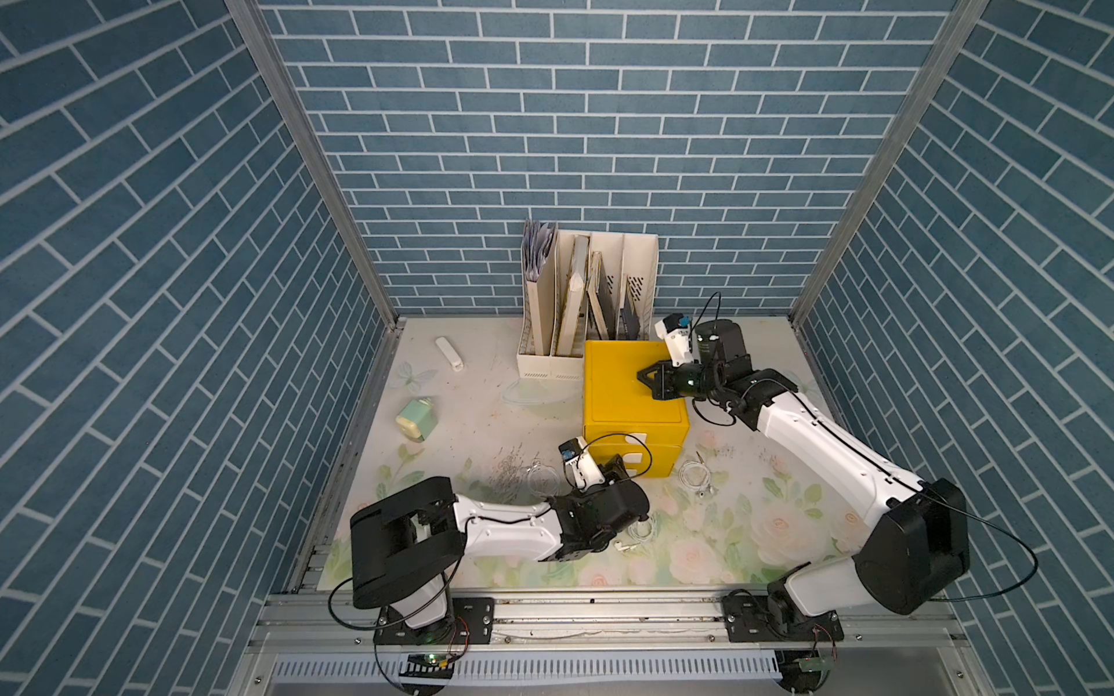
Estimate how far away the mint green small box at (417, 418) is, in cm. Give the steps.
Opposite edges: (414, 397), (420, 440)
True size ≈ 9.7 cm
Size in the image = sqrt((420 - 414)^2 + (440 - 397)^2) = 43 px
Focal length ≈ 430 px
Distance = focal length * true size / size in the image = 430 * 9.7 / 43 = 97.0 cm
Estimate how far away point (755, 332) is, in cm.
123.0
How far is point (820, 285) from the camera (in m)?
1.168
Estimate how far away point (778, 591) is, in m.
0.675
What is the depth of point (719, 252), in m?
1.110
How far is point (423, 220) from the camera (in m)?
1.031
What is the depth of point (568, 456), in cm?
73.1
